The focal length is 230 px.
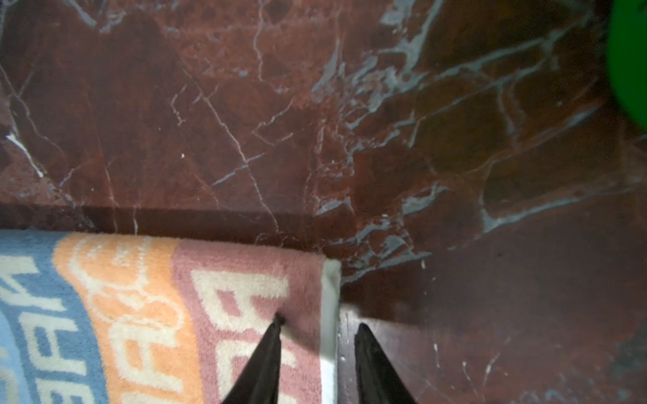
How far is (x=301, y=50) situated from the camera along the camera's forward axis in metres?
0.089

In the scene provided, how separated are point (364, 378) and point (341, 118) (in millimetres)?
90

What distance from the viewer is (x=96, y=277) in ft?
0.356

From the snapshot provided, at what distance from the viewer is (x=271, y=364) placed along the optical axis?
74 millimetres

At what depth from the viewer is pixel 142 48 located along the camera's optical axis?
10.0cm

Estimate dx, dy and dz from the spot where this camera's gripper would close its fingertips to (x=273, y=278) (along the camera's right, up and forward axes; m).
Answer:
(-0.016, 0.021, 0.000)

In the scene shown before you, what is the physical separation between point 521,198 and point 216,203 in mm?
126

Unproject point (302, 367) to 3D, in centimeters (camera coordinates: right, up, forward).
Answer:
(-0.6, -7.0, 10.4)

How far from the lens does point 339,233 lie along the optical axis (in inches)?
3.95

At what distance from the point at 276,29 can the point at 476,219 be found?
105 mm

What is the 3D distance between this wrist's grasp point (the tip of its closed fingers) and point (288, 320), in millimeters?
12

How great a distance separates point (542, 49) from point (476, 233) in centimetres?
6.2

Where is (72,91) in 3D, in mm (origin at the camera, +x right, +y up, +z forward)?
(-117, 51, 110)

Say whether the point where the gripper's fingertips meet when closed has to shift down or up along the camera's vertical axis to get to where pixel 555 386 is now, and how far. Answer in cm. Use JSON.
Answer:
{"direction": "down", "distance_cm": 2.2}

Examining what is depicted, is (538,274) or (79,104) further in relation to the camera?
(79,104)

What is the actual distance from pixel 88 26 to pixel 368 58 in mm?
126

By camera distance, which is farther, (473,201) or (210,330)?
(210,330)

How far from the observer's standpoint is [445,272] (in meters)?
0.095

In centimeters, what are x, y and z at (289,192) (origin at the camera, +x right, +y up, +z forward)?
(-1.1, 0.4, 10.1)

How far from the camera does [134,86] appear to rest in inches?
4.10

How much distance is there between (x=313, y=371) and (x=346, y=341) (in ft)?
0.063

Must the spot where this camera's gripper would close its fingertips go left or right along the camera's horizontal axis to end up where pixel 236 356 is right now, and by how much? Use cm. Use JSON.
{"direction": "left", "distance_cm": 3.8}

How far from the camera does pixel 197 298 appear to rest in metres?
0.104

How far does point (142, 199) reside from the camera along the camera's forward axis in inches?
4.51
